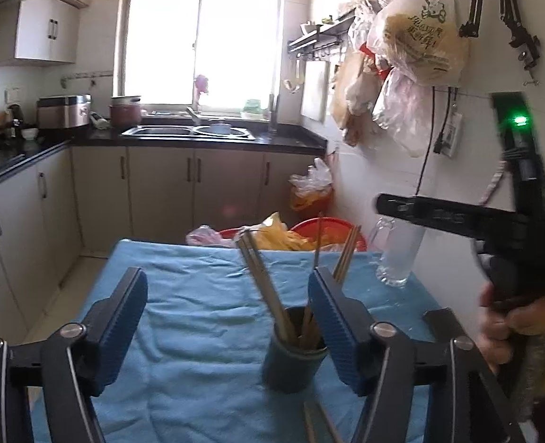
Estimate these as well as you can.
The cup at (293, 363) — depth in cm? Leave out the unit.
32.0

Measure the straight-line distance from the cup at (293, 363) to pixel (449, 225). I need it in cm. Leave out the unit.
24.6

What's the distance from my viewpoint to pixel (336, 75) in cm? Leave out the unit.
125.1

